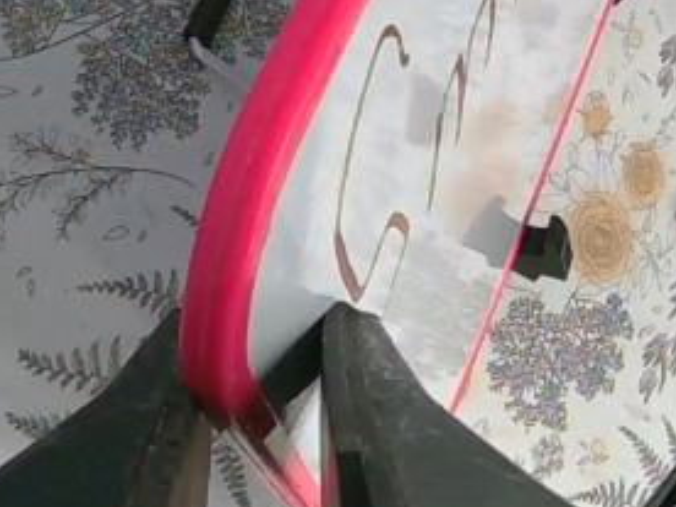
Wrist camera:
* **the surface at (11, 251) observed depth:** 332 millimeters
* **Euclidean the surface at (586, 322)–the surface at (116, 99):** 230 millimeters
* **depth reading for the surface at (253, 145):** 101 millimeters
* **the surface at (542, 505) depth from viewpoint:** 82 millimeters
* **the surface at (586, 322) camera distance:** 466 millimeters
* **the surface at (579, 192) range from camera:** 467 millimeters
